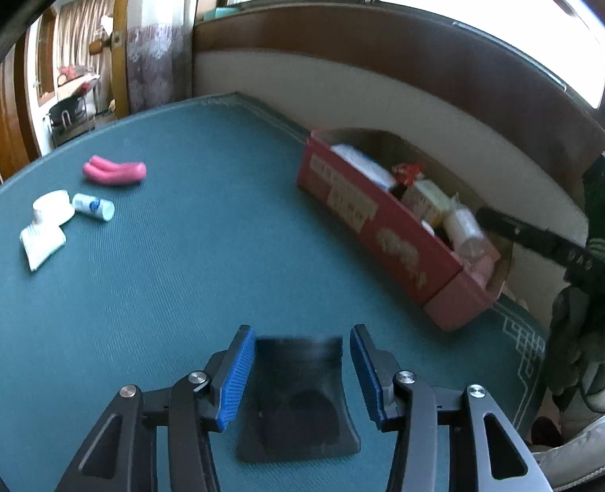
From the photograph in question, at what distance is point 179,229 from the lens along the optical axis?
0.660 ft

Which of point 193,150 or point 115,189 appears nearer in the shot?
point 115,189

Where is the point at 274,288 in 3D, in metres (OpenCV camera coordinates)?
(-0.021, 0.032, 0.180)

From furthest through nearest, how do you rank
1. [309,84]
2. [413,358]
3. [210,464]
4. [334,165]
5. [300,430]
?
[309,84], [334,165], [413,358], [300,430], [210,464]

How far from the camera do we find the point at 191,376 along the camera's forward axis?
0.230 feet

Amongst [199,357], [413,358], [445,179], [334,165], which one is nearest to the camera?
[199,357]

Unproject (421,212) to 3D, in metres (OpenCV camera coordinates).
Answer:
(0.131, -0.039, 0.244)

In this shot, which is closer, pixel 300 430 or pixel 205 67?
pixel 300 430

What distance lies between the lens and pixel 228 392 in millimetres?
69

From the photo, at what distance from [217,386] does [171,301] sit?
0.365 feet

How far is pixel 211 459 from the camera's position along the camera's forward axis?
0.134ft

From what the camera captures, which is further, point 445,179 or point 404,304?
point 445,179

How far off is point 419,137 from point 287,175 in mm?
200

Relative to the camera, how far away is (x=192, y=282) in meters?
0.169

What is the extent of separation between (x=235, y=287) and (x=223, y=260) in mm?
27

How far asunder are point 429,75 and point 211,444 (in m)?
0.429

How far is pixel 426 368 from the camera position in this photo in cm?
15.3

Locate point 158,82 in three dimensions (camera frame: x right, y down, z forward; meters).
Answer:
(-0.388, -0.458, 0.469)

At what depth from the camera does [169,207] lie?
217 millimetres

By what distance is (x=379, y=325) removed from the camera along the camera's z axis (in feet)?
0.570

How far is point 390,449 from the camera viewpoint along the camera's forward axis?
0.108m

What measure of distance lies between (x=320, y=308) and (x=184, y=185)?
197 millimetres

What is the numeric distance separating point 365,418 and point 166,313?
15.4 centimetres
